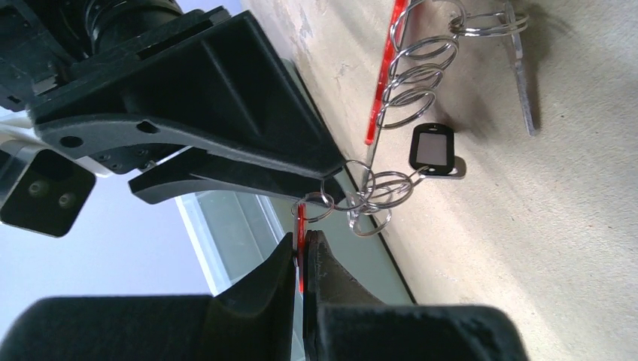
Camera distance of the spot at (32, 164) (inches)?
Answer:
6.2 in
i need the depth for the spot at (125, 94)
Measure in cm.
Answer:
13.5 cm
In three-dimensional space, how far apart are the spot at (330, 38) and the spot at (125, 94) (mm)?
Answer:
202 mm
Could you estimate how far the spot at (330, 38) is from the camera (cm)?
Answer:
29.0 cm
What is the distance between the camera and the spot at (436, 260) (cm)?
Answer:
27.7 cm
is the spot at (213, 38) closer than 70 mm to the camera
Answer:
No
